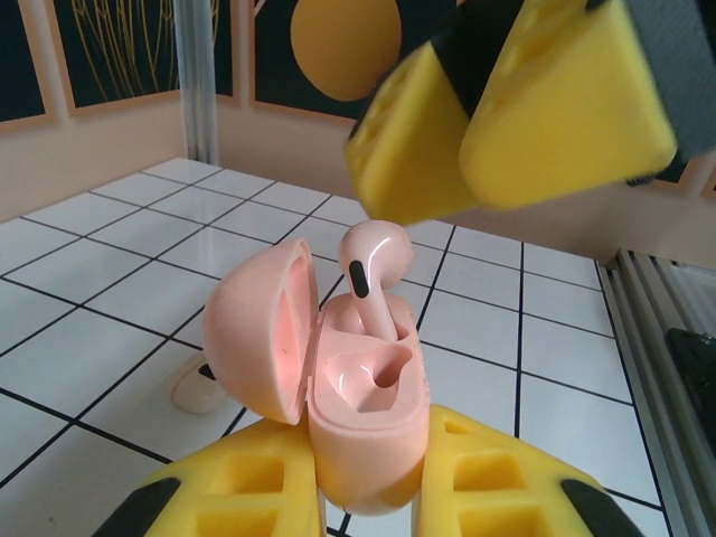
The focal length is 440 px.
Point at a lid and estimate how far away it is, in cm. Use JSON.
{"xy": [262, 310], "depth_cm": 6.8}
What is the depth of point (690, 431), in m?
0.368
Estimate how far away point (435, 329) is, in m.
0.445
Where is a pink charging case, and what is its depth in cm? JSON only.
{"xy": [289, 358], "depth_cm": 7.3}
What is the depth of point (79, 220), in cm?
54.6
